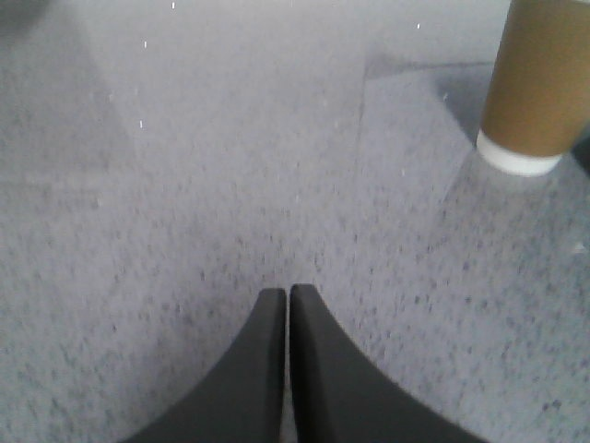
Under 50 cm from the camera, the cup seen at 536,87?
Yes
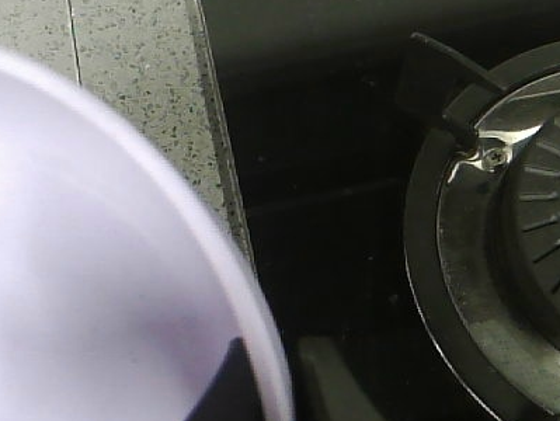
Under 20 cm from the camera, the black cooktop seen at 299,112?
No
